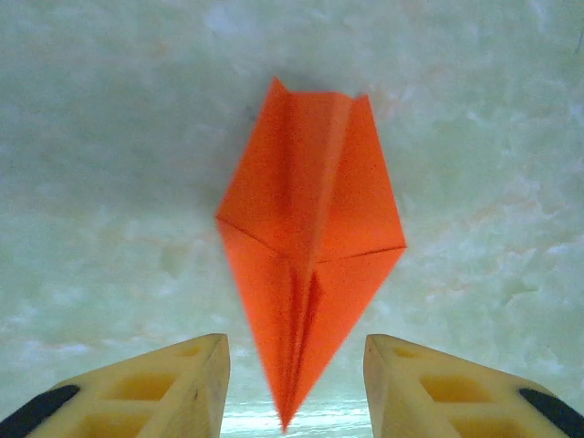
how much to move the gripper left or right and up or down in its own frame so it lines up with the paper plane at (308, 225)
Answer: right 0.7 centimetres / down 3.9 centimetres
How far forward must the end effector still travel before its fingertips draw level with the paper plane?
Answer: 12.2 centimetres
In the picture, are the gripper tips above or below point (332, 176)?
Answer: below
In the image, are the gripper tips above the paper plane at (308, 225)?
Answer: no
